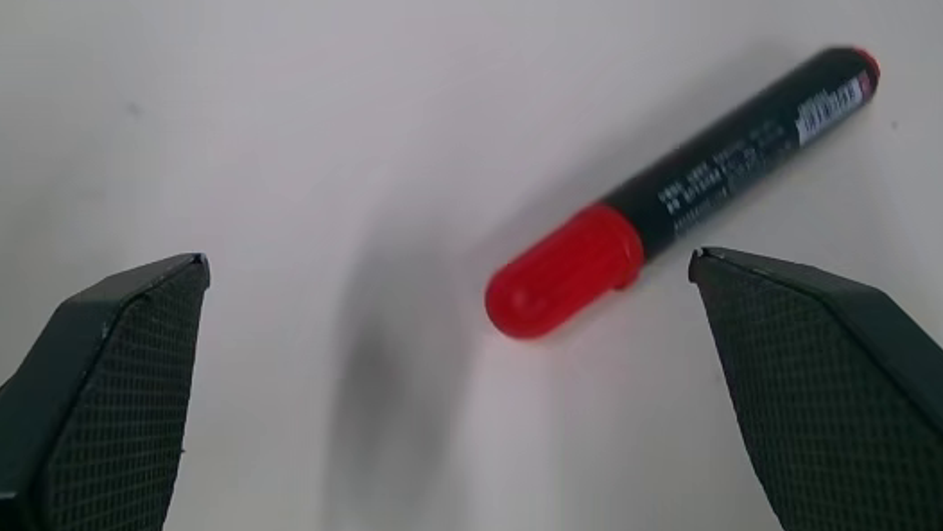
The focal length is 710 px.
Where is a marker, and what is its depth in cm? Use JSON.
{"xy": [597, 253], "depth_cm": 13.2}
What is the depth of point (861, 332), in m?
0.07
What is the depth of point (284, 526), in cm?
11.9
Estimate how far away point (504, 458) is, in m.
0.13
